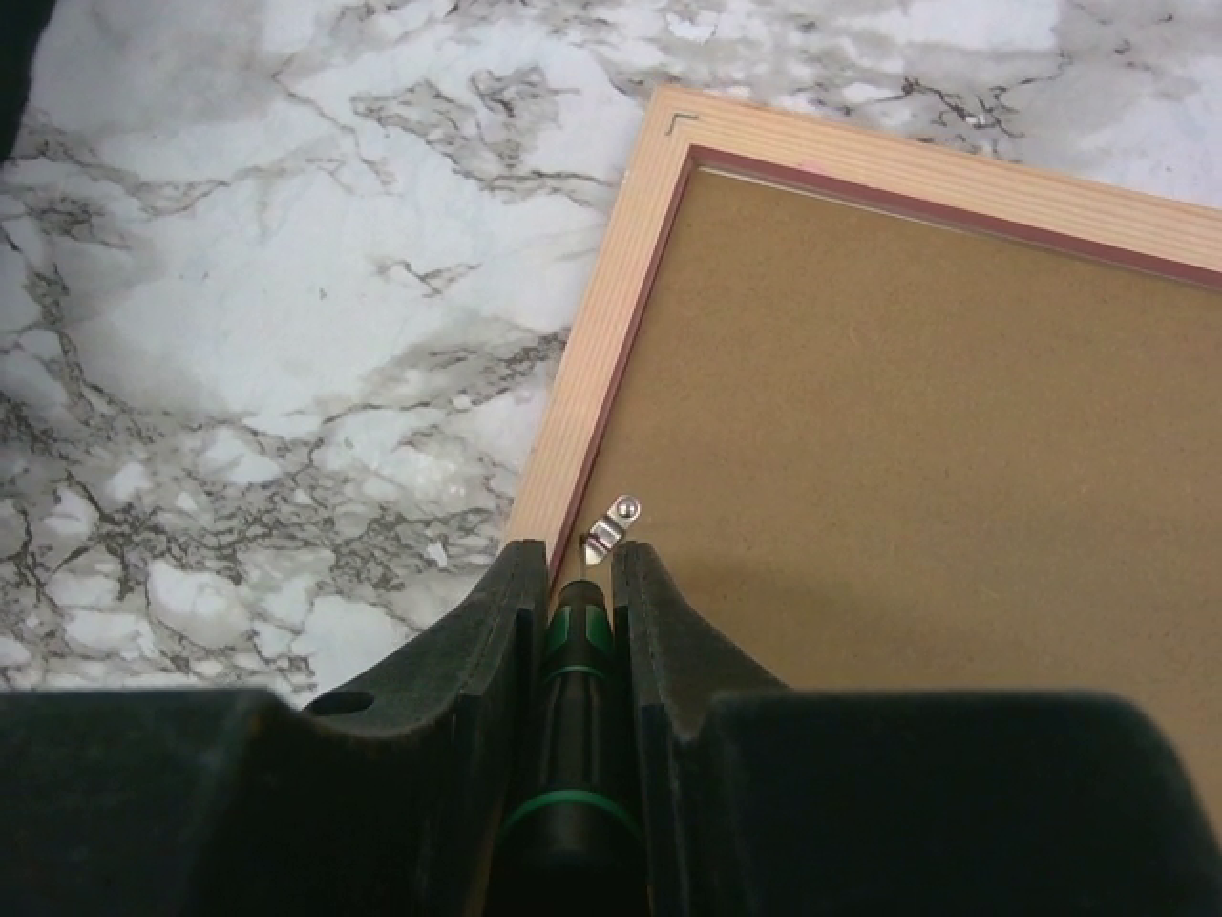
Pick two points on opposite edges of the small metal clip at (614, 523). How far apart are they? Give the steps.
True span ≈ 2.3 cm
Endpoints: (583, 559), (636, 499)
Apparent span = √((636 − 583)² + (559 − 499)²) = 80 px
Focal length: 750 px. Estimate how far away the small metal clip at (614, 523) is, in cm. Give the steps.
Distance from the camera = focal length × true span / apparent span = 750 × 2.3 / 80 = 21.6 cm
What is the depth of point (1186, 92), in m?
0.21
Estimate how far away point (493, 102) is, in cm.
24.0
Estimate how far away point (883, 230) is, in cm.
20.9
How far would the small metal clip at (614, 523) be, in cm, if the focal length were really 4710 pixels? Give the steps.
Distance from the camera = focal length × true span / apparent span = 4710 × 2.3 / 80 = 135.4 cm
